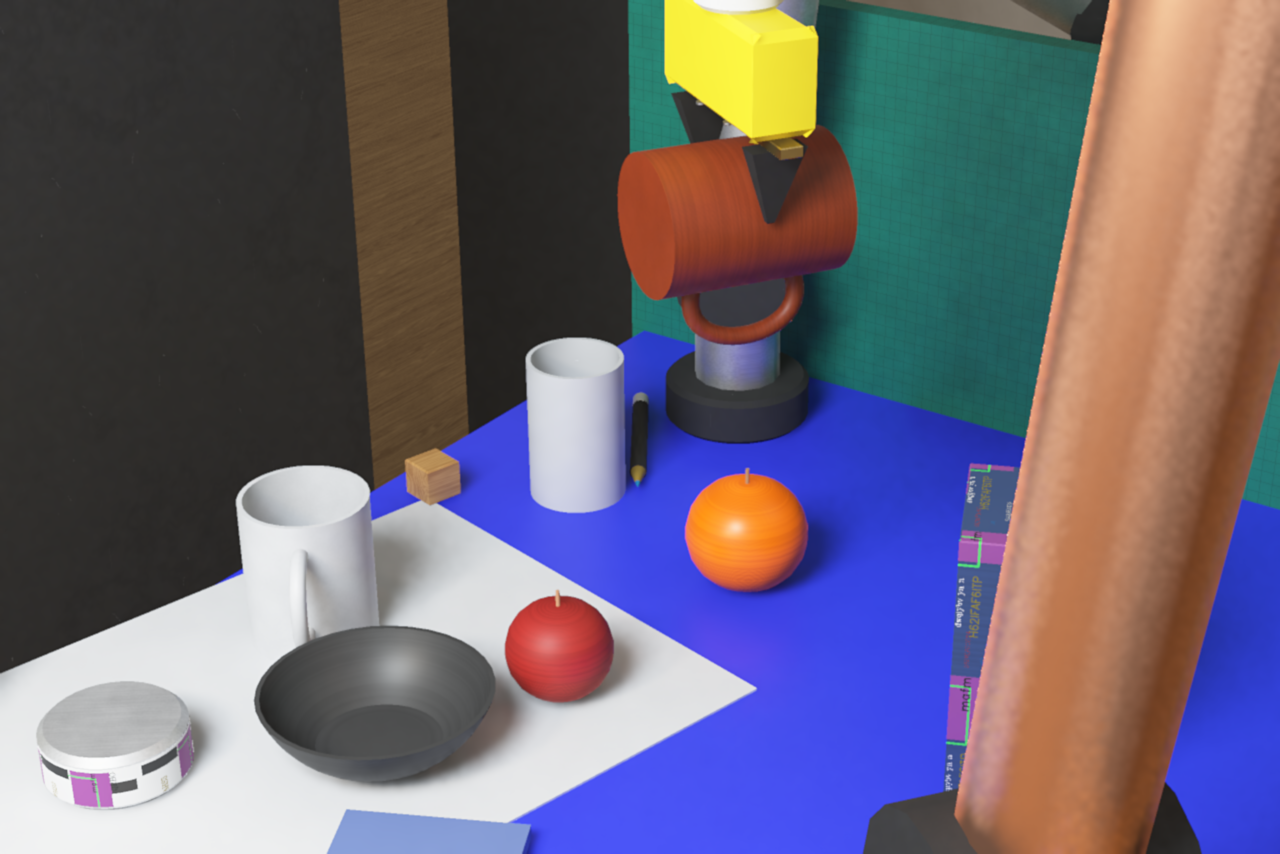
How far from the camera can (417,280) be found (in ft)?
13.38

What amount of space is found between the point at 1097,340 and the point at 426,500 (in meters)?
0.86

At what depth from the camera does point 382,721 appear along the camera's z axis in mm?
1286

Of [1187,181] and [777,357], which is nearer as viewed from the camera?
[1187,181]

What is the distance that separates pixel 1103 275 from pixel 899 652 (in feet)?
2.20

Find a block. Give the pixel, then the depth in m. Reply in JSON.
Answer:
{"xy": [432, 476], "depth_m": 1.519}

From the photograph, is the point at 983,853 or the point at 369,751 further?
the point at 369,751

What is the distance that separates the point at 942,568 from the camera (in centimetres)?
144.8

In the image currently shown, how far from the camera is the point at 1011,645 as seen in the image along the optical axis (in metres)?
0.82

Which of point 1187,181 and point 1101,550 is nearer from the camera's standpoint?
point 1187,181

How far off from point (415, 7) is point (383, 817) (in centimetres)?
472.1

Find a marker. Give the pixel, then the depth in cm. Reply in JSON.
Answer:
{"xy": [639, 437], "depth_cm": 159.5}

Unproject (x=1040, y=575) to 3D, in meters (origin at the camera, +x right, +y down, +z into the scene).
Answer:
(0.145, 0.054, 0.791)

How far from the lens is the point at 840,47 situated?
1.58 metres

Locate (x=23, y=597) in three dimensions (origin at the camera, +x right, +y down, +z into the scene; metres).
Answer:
(-0.496, 0.137, 1.756)

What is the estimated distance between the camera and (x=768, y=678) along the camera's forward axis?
1.33 m

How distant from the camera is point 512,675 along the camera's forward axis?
1298 millimetres

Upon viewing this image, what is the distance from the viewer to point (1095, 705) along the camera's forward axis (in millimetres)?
808

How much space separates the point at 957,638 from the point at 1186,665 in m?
0.37
